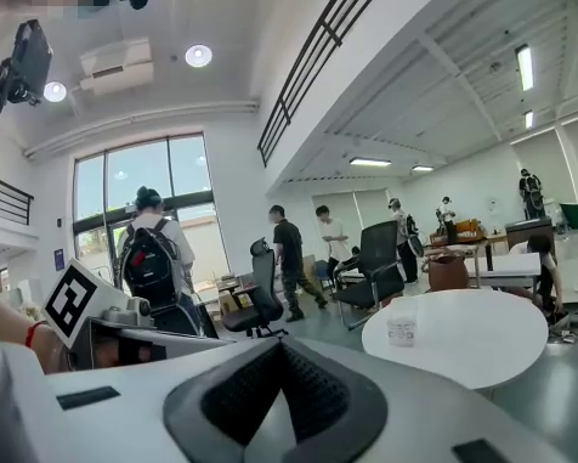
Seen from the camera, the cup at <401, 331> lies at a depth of 0.4 meters.
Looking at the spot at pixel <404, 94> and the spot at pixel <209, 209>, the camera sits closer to the spot at pixel <404, 94>.
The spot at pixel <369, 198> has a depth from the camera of 5.7 meters.
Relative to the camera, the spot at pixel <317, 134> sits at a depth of 2.4 meters.
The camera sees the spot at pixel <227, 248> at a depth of 3.9 meters.
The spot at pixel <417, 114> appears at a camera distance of 2.6 meters.
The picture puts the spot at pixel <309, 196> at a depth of 4.8 meters.
